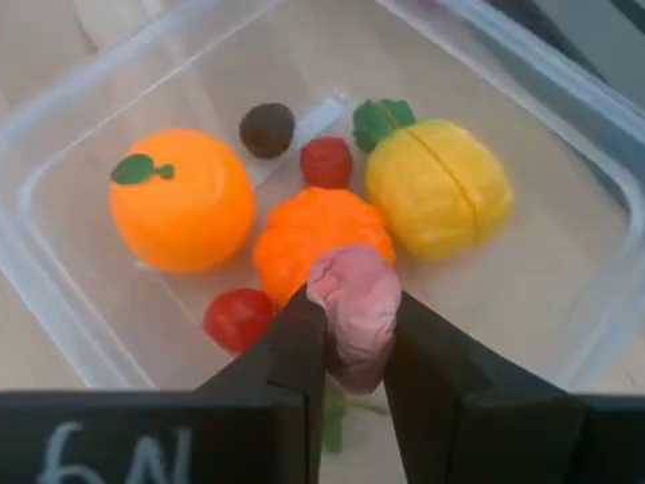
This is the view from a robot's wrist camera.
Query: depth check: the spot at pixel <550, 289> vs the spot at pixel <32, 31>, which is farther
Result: the spot at pixel <32, 31>
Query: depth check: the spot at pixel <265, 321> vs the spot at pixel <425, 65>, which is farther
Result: the spot at pixel <425, 65>
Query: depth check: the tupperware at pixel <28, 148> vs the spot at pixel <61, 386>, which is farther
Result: the tupperware at pixel <28, 148>
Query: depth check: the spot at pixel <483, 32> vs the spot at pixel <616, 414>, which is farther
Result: the spot at pixel <483, 32>
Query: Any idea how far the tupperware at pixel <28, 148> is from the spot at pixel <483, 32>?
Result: approximately 8.2 inches
